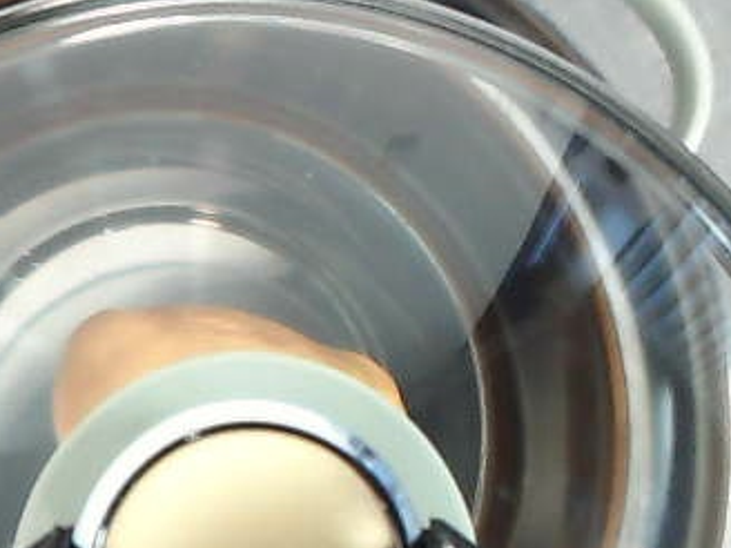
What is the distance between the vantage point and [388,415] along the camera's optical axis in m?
0.13

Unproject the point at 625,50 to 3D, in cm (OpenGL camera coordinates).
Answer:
(9.3, 8.1, -39.1)

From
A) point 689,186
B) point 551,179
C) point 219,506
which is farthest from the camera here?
point 551,179

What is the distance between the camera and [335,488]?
0.381ft

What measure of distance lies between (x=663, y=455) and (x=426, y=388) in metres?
0.06

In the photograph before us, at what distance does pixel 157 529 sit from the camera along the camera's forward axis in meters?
0.11

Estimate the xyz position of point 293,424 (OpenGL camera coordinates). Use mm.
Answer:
(-8, -18, -117)

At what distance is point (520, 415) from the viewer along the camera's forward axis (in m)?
0.24

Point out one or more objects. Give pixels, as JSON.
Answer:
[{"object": "orange-brown potato", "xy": [190, 350]}]

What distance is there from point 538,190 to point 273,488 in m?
0.12

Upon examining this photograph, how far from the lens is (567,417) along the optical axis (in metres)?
0.23

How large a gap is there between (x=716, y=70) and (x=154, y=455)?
33.3cm

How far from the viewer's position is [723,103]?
394 millimetres

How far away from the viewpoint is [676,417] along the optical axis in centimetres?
22.5

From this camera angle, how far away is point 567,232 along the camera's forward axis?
0.731 feet

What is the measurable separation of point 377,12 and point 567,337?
87mm

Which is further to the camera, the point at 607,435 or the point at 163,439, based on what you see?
the point at 607,435
